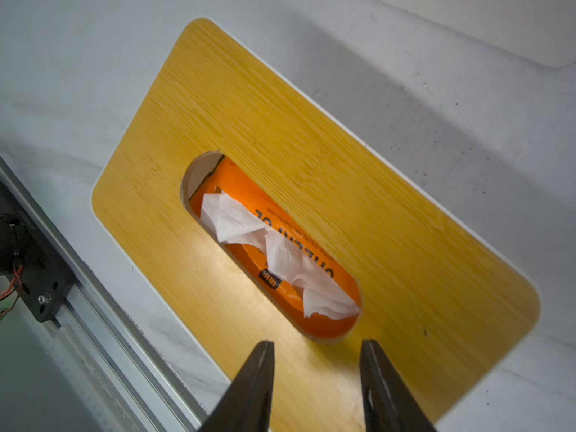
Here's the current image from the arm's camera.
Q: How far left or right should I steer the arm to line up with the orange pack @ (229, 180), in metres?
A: 0.050 metres to the left
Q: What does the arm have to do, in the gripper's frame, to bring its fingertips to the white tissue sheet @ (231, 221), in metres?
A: 0.046 metres to the left, 0.029 metres up and 0.049 metres forward
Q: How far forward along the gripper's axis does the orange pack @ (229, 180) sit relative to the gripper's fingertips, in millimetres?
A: 65 millimetres
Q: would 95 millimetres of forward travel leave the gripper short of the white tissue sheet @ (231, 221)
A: No
